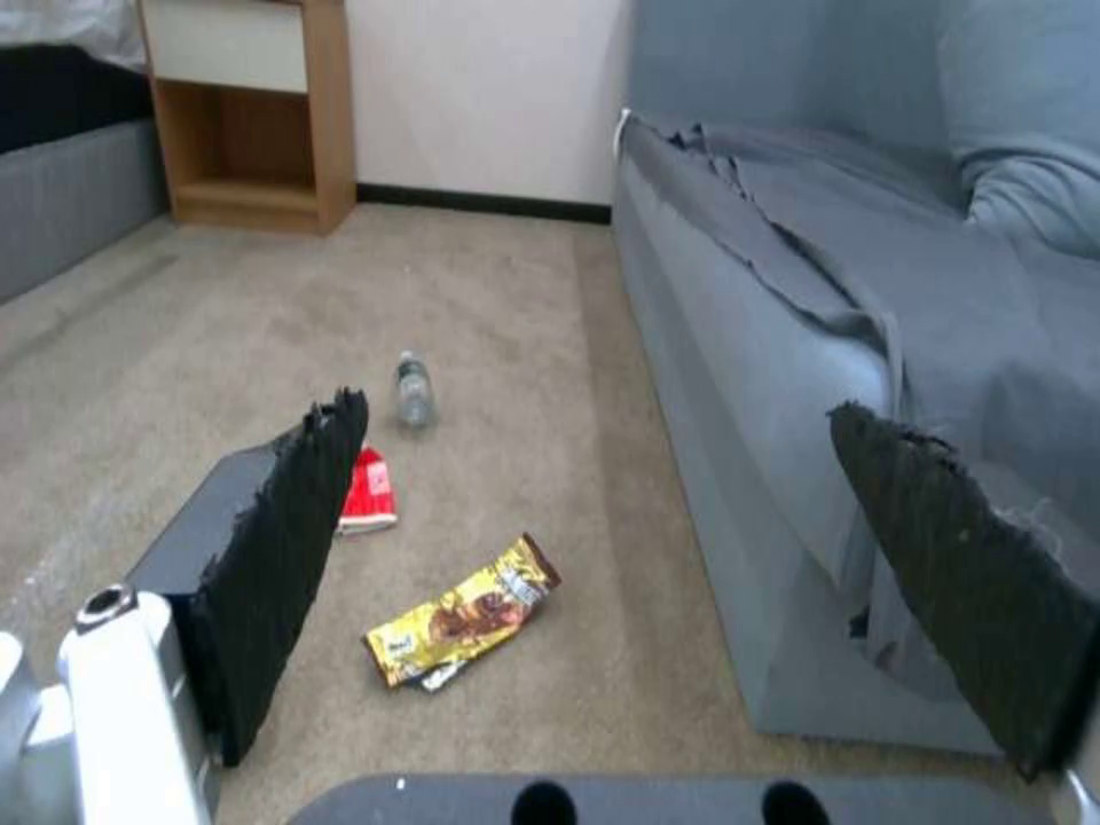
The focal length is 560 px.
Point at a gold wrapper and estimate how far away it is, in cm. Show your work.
Pixel: (448, 631)
Edge pixels: (381, 673), (551, 567)
Size in the image = sqrt((551 - 381)**2 + (673 - 567)**2) = 200 px
Physical size ~ 19.7 cm
Depth = focal length * physical size / size in the image = 560 * 19.7 / 200 = 55.2 cm
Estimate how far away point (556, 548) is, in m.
0.697
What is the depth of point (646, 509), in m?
0.769
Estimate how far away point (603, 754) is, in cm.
50.3
